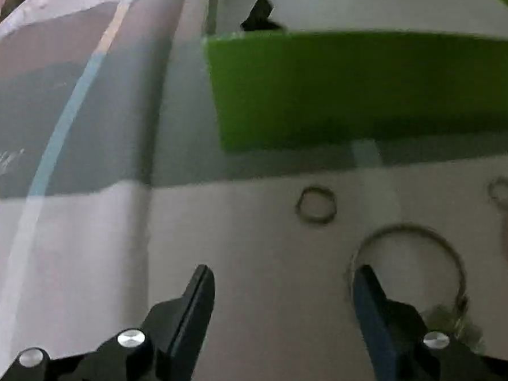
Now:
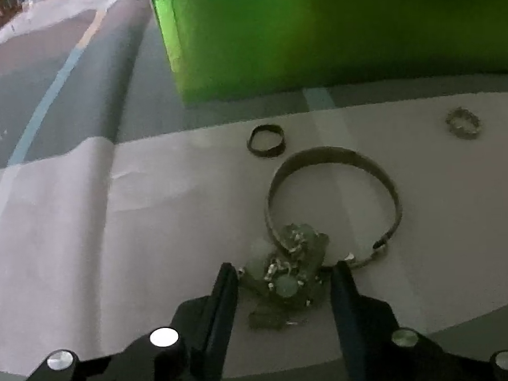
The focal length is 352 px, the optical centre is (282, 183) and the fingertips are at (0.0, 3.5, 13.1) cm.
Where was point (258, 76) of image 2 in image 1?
[304, 128]
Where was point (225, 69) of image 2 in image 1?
[271, 121]
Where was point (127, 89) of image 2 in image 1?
[158, 120]
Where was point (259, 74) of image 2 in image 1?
[305, 126]
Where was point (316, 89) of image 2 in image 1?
[363, 141]
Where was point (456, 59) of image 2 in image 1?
[499, 116]
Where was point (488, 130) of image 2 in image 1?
out of view
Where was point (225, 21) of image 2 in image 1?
[274, 74]
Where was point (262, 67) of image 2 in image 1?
[309, 120]
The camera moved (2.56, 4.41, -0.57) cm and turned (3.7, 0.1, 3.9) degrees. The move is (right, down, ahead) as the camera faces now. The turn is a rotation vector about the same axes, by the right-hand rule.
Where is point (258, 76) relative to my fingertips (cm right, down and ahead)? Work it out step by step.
Match in image 1: (304, 128)
Lens distortion: small
Without the rotation = (304, 128) rotated by (-3.7, -0.1, -3.9) degrees = (300, 150)
Parallax in y = 150 - 76 = 74 px
Pixels from centre = 150 - 183 = -33 px
Depth = (focal length · move down - pixels from centre · move ahead) / parallax = (352 · 4.41 - (-33) · (-0.57)) / 74 = (1552.32 - 18.81) / 74 = 1533.51 / 74 = 20.7 cm
Right of the camera ≈ -1.5 cm
Down from the camera ≈ -6.5 cm
Offset = (right, down, depth) - fingertips = (-1.5, -6.5, 20.7) - (0.0, 3.5, 13.1) = (-1.5, -10.0, 7.6) cm
Is that point where the fingertips would close? no
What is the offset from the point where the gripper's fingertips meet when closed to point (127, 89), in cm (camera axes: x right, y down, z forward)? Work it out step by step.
Match in image 1: (158, 120)
Lens distortion: too large to triangulate
Depth by eye ≈ 22.8 cm
Right of the camera ≈ -11.1 cm
Down from the camera ≈ -6.7 cm
Offset = (right, down, depth) - fingertips = (-11.1, -6.7, 22.8) - (0.0, 3.5, 13.1) = (-11.1, -10.2, 9.7) cm
Is that point where the fingertips would close? no
